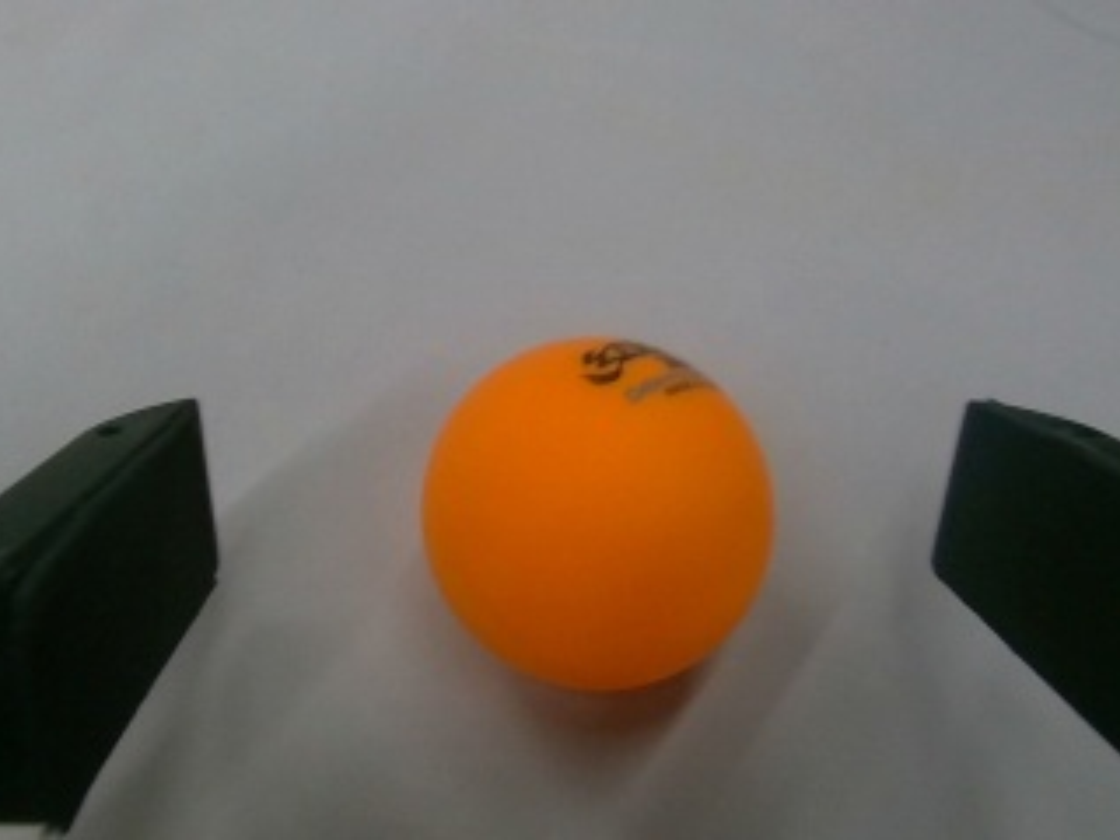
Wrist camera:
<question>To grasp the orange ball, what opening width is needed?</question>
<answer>3.8 cm</answer>
